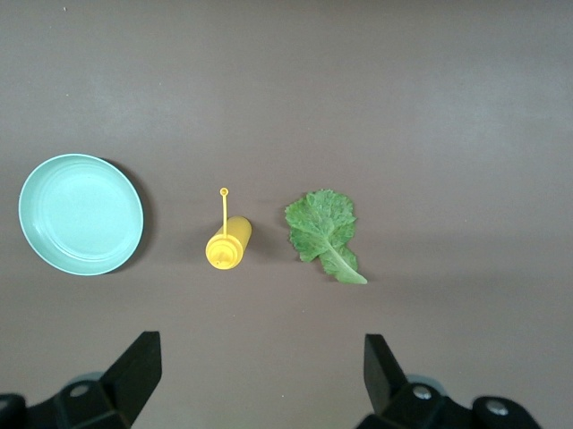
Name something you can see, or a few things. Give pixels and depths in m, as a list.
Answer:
- green lettuce leaf (322, 231): 0.558 m
- yellow squeeze bottle (228, 243): 0.430 m
- mint-green plate (81, 214): 0.570 m

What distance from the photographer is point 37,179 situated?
546mm

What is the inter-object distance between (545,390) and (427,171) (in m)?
0.465

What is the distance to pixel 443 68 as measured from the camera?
537 millimetres

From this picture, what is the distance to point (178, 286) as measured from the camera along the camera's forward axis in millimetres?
595

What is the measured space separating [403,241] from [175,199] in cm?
38.5

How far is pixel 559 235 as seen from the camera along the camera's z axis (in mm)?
579

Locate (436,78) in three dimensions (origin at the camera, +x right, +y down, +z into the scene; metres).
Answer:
(0.232, -0.216, 0.539)

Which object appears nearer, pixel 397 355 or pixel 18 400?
pixel 18 400

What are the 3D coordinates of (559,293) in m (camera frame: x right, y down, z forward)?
(0.470, 0.135, 0.596)

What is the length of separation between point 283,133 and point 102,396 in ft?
1.595

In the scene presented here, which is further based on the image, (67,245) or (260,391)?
(260,391)

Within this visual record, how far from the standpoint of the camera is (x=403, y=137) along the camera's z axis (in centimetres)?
55.4

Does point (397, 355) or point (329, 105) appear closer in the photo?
point (329, 105)

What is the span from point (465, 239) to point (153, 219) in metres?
0.523

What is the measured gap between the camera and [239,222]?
0.534 m

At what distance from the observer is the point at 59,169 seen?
0.551 meters

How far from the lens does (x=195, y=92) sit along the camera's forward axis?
1.780 ft
